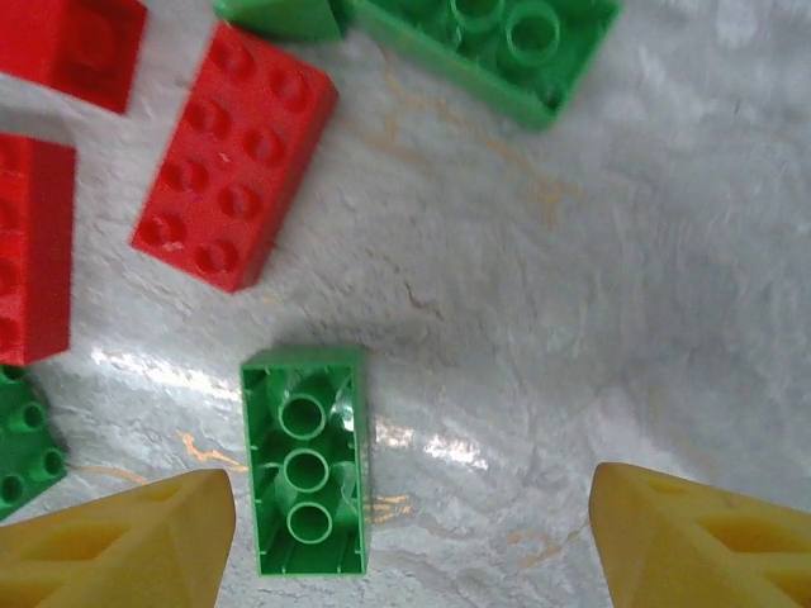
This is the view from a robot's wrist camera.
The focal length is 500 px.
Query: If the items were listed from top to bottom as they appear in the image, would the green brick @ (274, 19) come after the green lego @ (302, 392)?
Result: No.
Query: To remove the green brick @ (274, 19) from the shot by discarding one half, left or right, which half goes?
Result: Left.
